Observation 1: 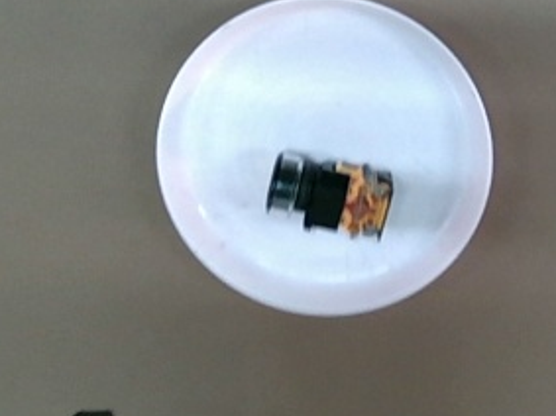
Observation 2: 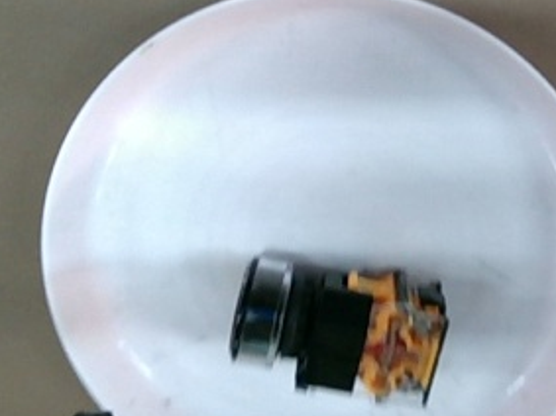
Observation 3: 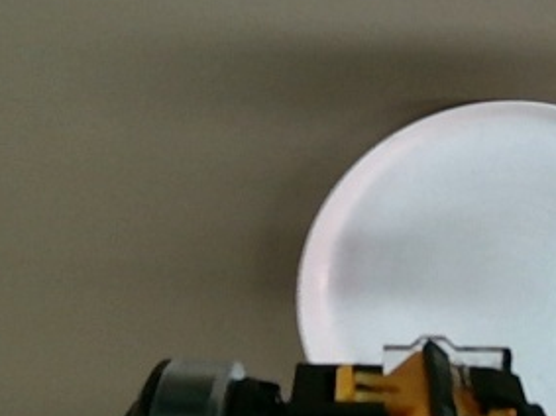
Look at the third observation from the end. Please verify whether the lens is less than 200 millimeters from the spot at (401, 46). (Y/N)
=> N
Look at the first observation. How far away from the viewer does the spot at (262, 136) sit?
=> 437 millimeters
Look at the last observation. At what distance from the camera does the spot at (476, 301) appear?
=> 354 millimeters
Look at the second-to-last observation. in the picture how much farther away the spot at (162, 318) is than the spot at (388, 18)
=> 53 millimeters
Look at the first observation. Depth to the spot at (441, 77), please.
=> 407 millimeters
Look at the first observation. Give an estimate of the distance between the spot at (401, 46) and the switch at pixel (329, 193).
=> 90 millimeters
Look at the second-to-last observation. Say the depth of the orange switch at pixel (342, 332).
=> 241 millimeters
